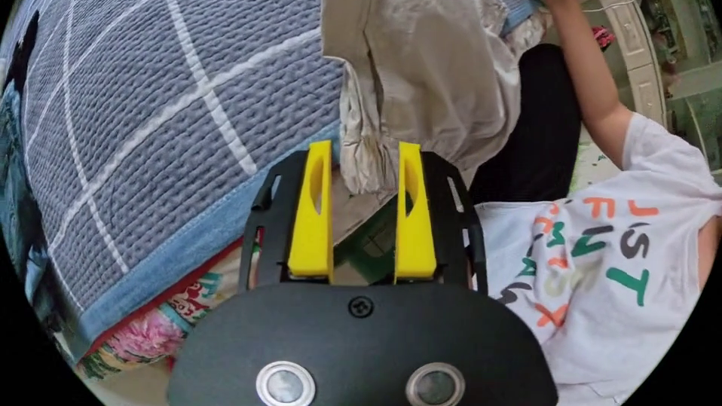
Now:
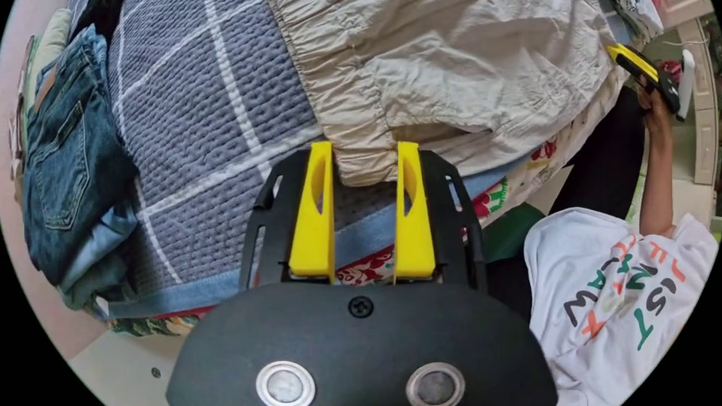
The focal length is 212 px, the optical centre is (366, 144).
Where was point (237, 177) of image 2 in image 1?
[79, 212]
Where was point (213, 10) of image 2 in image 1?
[67, 65]
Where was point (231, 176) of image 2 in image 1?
[77, 212]
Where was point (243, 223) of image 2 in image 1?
[90, 253]
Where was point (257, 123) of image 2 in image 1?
[84, 164]
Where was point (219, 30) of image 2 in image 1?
[68, 83]
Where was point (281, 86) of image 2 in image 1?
[94, 128]
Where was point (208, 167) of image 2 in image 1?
[66, 205]
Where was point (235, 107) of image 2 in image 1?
[73, 151]
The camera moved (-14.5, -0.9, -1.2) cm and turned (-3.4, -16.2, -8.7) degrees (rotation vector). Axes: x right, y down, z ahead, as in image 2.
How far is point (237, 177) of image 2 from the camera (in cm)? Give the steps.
Match in image 1: (79, 212)
Lens distortion: too large to triangulate
Depth ≈ 16.3 cm
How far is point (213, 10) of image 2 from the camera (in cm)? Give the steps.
Match in image 1: (67, 65)
Lens distortion: too large to triangulate
Depth ≈ 16.6 cm
